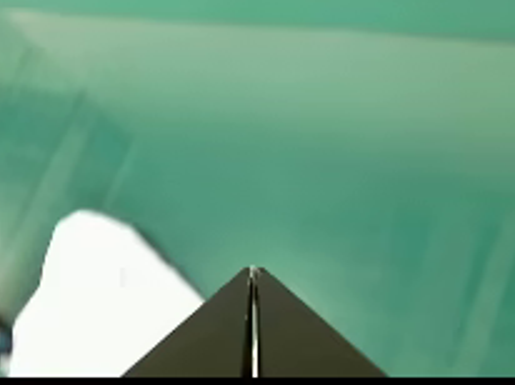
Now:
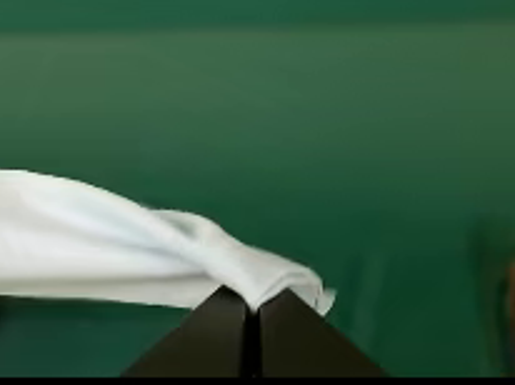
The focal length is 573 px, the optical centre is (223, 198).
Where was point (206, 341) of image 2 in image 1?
on the gripper
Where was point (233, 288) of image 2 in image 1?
moved
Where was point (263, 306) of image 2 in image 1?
on the gripper
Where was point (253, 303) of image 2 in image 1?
moved
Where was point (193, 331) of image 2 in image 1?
on the gripper
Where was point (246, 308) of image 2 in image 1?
on the gripper
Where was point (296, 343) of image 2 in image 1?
on the gripper
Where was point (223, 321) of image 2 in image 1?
on the gripper
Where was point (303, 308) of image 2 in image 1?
on the gripper
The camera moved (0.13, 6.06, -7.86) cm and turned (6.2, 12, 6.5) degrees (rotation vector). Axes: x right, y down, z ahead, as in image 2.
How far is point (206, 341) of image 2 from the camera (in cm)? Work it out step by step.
Same point in image 1: it moves with the camera, so can't triangulate
Estimated depth ≈ 11.7 cm
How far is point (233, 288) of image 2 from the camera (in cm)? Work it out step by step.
Same point in image 1: it moved, so can't triangulate
Estimated depth ≈ 14.6 cm
